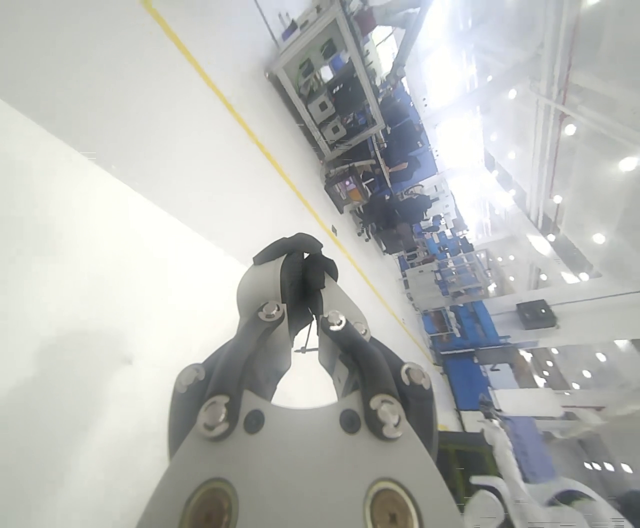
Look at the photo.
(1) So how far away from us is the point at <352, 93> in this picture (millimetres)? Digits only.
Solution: 3038
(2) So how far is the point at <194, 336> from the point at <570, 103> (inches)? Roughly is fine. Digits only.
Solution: 377
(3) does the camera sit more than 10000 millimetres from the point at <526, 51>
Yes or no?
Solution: No
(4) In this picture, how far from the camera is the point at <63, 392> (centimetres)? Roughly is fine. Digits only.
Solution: 19
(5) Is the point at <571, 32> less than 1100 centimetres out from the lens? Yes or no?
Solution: Yes
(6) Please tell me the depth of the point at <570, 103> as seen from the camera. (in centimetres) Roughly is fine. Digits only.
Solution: 564
